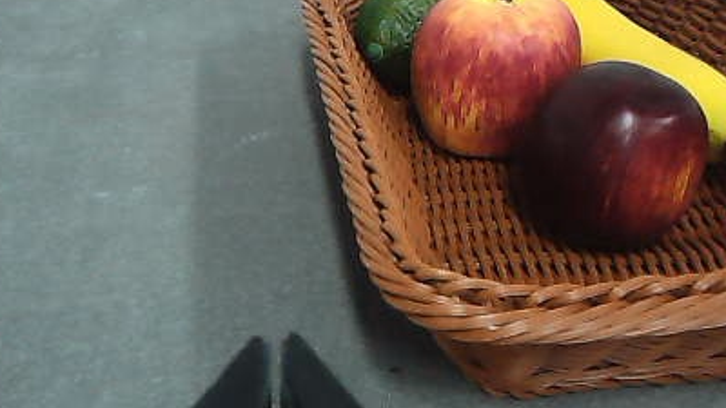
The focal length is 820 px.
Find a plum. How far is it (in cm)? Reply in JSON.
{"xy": [614, 153], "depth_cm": 27.4}
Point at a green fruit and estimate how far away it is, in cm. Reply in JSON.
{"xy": [405, 8], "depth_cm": 38.7}
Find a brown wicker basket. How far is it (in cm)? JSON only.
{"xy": [536, 318], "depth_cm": 20.8}
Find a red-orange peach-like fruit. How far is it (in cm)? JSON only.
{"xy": [490, 68], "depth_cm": 32.2}
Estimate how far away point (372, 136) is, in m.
0.285
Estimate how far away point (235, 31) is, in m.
0.518
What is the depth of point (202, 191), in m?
0.369
